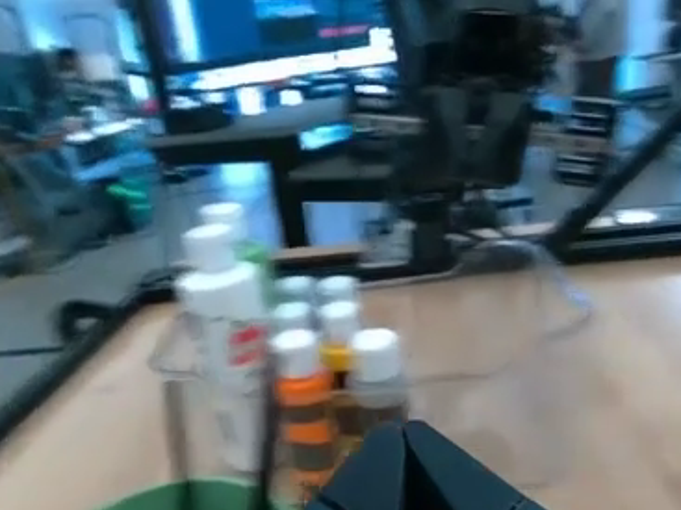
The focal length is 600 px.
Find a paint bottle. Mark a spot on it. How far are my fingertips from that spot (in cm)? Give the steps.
Where the fingertips would meet: pixel (394, 441), depth ~ 11.0 cm
Paint bottle: pixel (377, 357), depth ~ 34.4 cm
Ahead = object depth - fingertip depth = 34.4 - 11.0 = 23.4 cm
Right of the fingertips ~ 1.2 cm
Down from the fingertips ~ -0.7 cm
Total distance = sqrt(ahead**2 + right**2 + down**2) = sqrt(23.4**2 + 1.2**2 + (-0.7)**2) = 23.4 cm
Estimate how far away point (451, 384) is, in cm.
35.3
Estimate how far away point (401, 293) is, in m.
0.694
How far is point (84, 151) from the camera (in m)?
4.452
